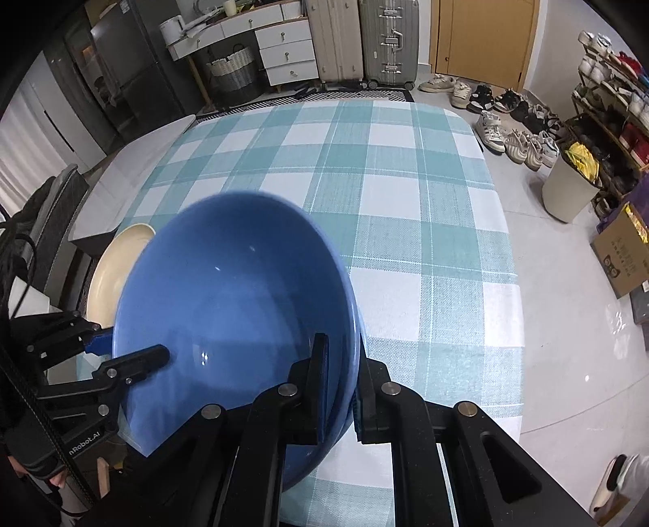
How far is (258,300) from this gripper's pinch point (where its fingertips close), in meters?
0.079

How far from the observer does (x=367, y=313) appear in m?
0.247

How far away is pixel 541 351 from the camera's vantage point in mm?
578

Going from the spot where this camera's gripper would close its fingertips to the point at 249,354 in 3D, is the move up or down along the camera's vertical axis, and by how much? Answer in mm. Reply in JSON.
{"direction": "down", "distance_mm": 20}

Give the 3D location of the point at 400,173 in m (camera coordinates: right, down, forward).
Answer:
(0.092, -0.152, 0.322)

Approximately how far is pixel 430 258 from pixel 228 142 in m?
0.437

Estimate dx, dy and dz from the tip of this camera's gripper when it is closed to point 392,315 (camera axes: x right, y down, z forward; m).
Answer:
(0.056, -0.001, 0.113)

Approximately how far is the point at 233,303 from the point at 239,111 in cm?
178.1

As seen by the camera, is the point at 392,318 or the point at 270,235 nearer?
the point at 270,235

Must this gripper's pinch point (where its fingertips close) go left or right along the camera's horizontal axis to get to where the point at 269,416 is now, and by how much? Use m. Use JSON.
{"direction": "left", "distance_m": 0.021}

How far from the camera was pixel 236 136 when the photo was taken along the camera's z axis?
422 mm

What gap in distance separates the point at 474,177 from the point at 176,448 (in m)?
0.417

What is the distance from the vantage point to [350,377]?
3.37 inches

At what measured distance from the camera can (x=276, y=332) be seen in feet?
0.573

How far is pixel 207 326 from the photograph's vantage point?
0.177m

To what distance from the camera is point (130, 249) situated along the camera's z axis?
0.300 meters

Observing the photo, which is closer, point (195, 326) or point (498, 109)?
point (195, 326)

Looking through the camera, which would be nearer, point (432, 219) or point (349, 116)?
point (432, 219)

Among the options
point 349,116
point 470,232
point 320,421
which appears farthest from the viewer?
point 349,116

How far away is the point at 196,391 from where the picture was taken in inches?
6.21

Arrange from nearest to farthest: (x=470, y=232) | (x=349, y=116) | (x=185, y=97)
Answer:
(x=470, y=232) → (x=349, y=116) → (x=185, y=97)

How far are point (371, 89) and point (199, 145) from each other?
137.8cm

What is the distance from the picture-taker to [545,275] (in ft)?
2.203

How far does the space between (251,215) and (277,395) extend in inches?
4.44

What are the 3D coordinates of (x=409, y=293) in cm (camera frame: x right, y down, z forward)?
(7.6, 1.3, 25.0)

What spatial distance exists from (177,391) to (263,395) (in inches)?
5.10

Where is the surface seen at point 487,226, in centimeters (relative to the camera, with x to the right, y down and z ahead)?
(19.6, -7.0, 27.3)
